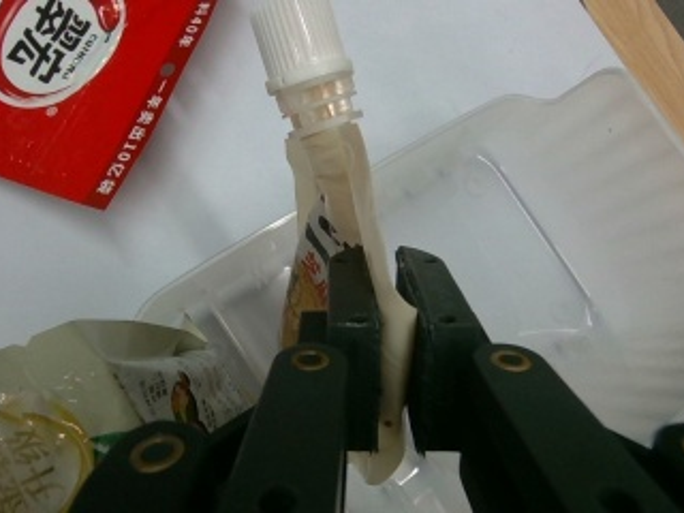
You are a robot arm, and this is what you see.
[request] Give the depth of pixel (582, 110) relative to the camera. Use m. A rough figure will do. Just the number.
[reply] 0.22
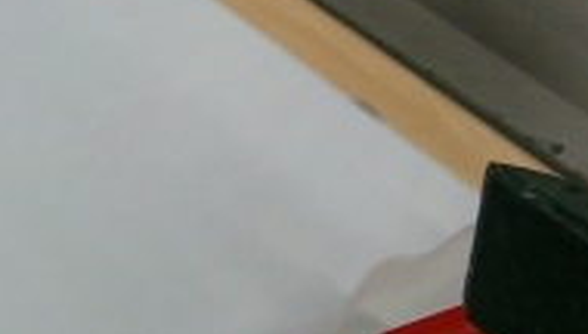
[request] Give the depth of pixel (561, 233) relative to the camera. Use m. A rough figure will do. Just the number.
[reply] 0.09
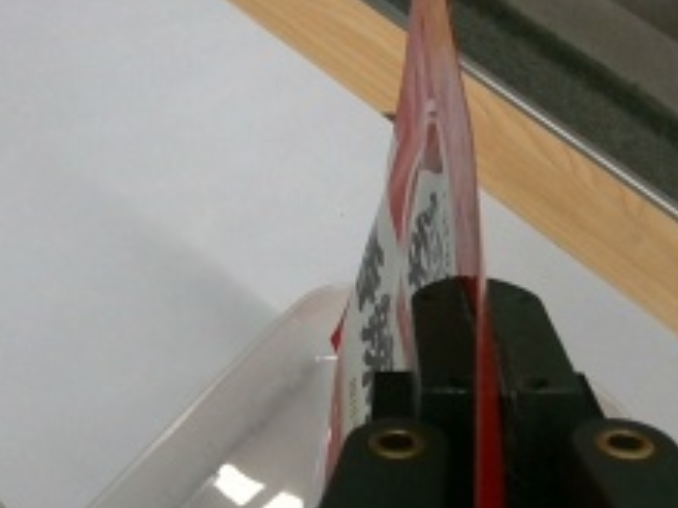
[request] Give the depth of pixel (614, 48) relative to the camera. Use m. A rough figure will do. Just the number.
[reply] 1.38
